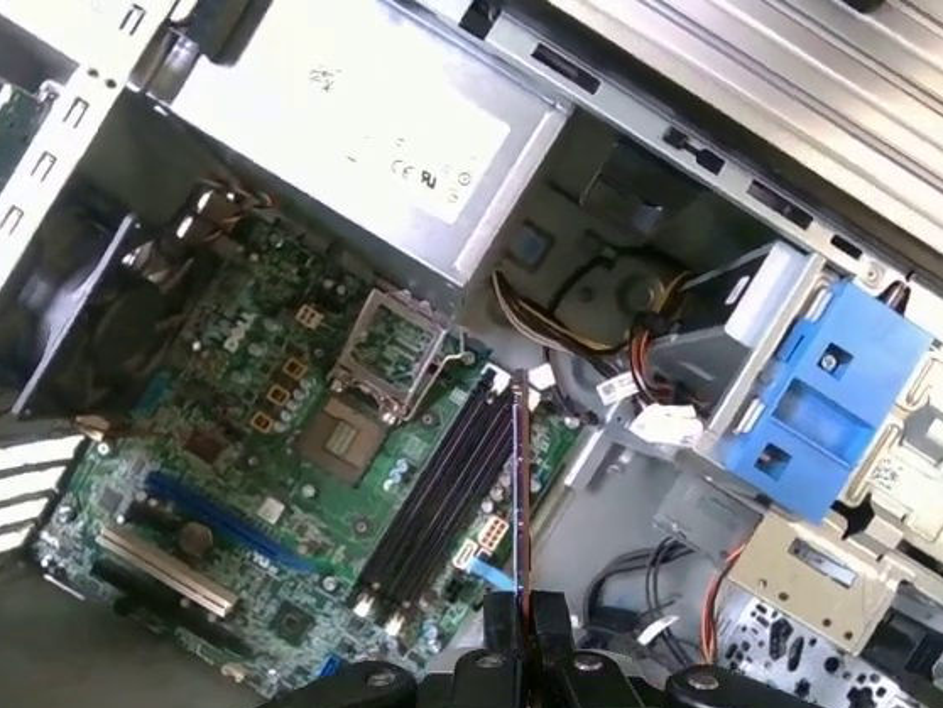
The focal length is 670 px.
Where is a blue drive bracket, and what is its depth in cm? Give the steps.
Location: (839, 370)
Endpoints: (764, 494), (882, 303)
Apparent size = sqrt((882 - 764)^2 + (494 - 303)^2) = 225 px
Physical size ≈ 8.1 cm
Depth = focal length * physical size / apparent size = 670 * 8.1 / 225 = 24.1 cm
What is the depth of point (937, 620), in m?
0.261
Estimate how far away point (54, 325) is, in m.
0.251
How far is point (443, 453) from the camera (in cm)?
38.9
